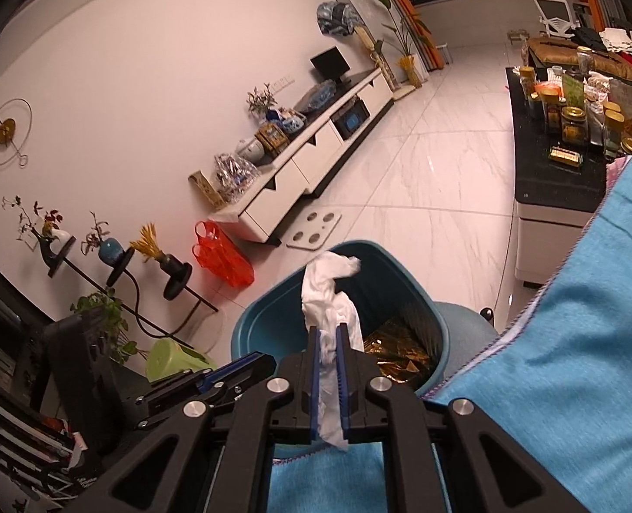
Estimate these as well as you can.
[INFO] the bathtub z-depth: Not in view.
